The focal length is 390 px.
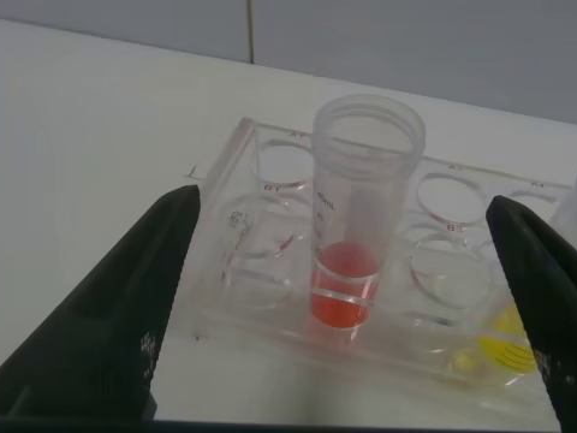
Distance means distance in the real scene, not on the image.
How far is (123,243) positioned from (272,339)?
0.369 feet

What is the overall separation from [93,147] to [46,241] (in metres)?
0.08

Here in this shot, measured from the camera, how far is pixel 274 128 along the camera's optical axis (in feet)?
0.99

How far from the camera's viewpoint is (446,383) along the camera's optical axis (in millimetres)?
175

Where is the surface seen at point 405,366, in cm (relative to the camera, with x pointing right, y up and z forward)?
(5.5, -7.1, 18.0)

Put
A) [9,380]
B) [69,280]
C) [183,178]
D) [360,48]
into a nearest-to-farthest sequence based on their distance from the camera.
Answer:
[9,380], [69,280], [183,178], [360,48]

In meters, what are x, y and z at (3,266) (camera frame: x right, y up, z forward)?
(-0.152, -0.027, 0.215)

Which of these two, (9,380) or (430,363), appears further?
(430,363)

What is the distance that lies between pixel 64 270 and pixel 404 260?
183mm

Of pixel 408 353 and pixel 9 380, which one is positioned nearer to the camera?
pixel 9 380

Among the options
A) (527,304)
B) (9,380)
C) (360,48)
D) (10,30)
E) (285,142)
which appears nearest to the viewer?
(9,380)

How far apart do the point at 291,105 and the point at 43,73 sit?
21.7cm

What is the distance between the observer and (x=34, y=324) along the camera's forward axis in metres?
0.19

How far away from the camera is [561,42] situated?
10.88 inches

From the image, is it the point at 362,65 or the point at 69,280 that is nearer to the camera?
the point at 69,280

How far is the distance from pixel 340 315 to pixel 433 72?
0.25 meters

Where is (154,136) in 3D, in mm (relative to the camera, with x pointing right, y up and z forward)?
(-98, 59, 292)

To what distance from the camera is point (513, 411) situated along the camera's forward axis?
16.7 cm

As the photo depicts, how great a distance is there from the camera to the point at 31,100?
1.045ft

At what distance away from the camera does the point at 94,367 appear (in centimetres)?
6.8

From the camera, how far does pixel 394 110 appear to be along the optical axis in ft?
1.04

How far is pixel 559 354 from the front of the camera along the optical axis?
0.08 metres

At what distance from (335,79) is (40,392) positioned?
33.3 cm
